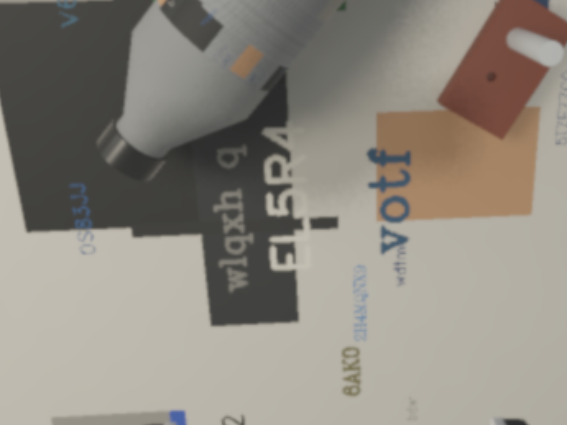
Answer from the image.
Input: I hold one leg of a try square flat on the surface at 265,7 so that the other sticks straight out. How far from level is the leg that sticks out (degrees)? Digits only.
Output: 78
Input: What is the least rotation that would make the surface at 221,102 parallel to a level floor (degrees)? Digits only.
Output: 32
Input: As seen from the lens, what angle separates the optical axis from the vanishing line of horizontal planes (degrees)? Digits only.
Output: 68
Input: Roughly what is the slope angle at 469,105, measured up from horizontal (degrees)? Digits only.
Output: 0
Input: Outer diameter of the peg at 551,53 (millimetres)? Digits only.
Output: 11
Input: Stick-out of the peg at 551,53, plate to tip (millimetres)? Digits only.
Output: 47
